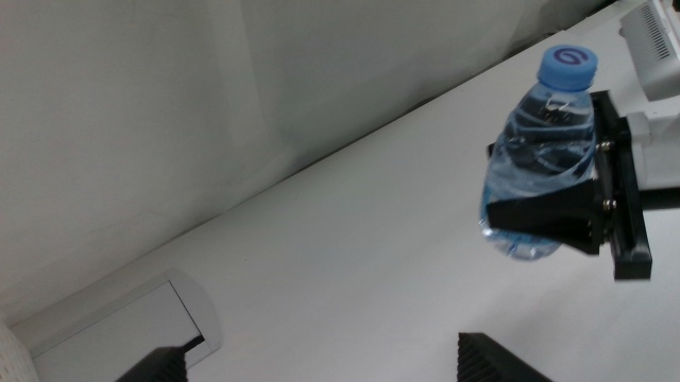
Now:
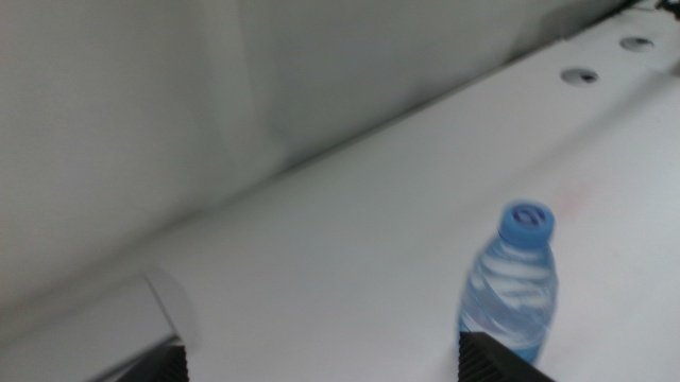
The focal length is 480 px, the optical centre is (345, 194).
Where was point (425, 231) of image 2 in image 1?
[432, 228]
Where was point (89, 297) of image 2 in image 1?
[117, 301]
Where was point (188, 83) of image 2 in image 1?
[201, 96]
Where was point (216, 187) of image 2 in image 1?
[230, 191]
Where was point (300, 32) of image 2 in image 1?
[305, 41]
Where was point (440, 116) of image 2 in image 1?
[443, 113]
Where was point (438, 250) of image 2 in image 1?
[444, 246]
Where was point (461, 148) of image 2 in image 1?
[465, 144]
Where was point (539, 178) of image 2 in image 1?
hidden
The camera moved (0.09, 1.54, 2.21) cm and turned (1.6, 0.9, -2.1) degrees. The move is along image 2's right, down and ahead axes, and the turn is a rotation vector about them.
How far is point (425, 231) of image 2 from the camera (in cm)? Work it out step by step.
In image 1: (432, 228)
Lens distortion: small
Without the rotation = (432, 228) rotated by (-1.6, -0.9, 2.1) degrees = (423, 244)
Disparity in y = 244 - 231 = 13 px
Pixels from centre = 244 - 194 = 50 px
Depth = (focal length * move down - pixels from centre * move ahead) / disparity = (480 * 1.54 - 50 * 2.21) / 13 = (739.2 - 110.5) / 13 = 628.7 / 13 = 48.4 cm
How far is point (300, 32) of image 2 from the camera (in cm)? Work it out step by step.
In image 1: (305, 41)
Lens distortion: small
Without the rotation = (305, 41) rotated by (-1.6, -0.9, 2.1) degrees = (303, 54)
Disparity in y = 54 - 32 = 22 px
Pixels from centre = 54 - 194 = -140 px
Depth = (focal length * move down - pixels from centre * move ahead) / disparity = (480 * 1.54 - (-140) * 2.21) / 22 = (739.2 - (-309.4)) / 22 = 1048.6 / 22 = 47.7 cm
